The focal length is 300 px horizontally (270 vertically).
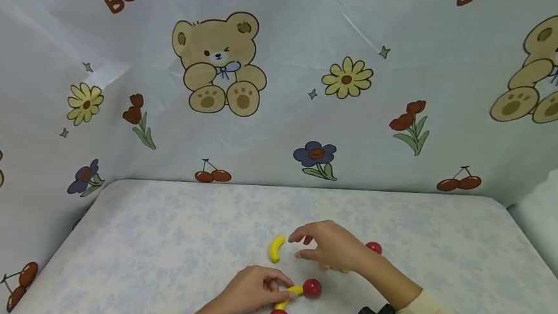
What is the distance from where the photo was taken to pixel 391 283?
39.9 cm

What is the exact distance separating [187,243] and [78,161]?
28.6 cm

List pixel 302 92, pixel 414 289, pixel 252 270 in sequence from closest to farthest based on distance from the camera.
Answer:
pixel 414 289, pixel 252 270, pixel 302 92

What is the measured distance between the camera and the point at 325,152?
27.60 inches

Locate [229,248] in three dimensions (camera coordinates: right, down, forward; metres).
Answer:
(-0.104, 0.213, 0.615)

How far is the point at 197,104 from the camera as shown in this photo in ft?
2.106

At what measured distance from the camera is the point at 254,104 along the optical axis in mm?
648

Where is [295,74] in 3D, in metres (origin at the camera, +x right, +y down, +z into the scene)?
(0.031, -0.174, 0.592)

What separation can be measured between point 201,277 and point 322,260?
250 mm

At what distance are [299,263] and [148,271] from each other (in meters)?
0.298

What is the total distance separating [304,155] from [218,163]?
216 mm

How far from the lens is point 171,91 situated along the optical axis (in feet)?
2.059

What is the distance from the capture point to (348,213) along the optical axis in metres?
0.703

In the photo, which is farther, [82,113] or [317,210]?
[317,210]

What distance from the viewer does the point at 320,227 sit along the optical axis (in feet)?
1.599

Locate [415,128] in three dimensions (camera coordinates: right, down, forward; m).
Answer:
(0.290, -0.065, 0.664)

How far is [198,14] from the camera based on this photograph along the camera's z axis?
0.519m

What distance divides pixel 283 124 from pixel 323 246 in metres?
0.317

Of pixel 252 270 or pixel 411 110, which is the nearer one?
pixel 252 270

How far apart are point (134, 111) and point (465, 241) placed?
797 millimetres

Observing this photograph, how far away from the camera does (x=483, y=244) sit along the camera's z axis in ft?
2.107

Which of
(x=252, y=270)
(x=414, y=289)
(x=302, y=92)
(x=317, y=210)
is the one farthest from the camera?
(x=317, y=210)

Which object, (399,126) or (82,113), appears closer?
(82,113)
